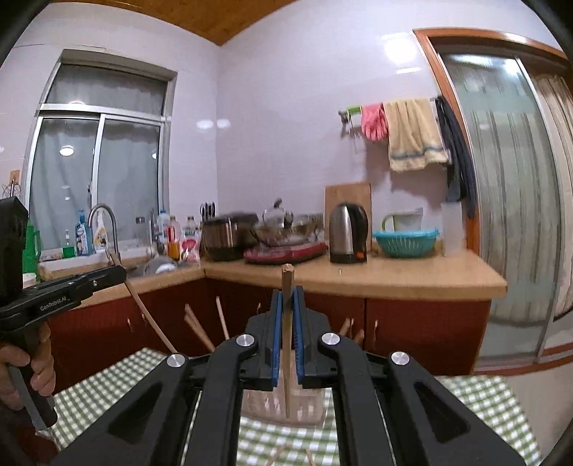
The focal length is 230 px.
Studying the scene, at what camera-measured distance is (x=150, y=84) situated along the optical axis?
4.391 feet

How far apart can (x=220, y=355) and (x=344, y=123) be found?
129.0cm

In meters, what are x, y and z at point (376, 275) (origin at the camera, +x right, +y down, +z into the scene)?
(0.265, 0.124, 0.612)

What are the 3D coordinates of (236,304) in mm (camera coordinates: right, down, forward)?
(-207, 297, 882)

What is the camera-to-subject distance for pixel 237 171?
1603 millimetres

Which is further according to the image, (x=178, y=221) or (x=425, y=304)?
(x=178, y=221)

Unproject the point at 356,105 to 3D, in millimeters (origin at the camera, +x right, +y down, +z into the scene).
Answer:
(391, -715, 1065)

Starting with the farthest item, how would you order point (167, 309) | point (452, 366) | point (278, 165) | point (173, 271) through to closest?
1. point (278, 165)
2. point (173, 271)
3. point (167, 309)
4. point (452, 366)

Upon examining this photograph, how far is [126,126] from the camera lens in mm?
1245

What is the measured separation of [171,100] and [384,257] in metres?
1.831

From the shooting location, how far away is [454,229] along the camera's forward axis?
0.674 metres

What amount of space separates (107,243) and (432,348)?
162.4 cm

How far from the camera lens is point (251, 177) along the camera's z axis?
1.521 m

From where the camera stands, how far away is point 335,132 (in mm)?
1158

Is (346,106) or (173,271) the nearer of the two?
(173,271)

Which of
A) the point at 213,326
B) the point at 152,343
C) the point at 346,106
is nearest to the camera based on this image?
the point at 152,343

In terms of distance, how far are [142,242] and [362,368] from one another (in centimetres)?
156.0

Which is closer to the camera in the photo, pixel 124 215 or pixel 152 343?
pixel 152 343

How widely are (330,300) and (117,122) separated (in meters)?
1.817

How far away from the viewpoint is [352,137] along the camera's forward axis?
110.5cm

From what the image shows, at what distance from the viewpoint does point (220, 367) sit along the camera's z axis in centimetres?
6.3

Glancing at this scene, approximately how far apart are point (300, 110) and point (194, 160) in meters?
0.874

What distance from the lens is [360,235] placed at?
2.523 ft
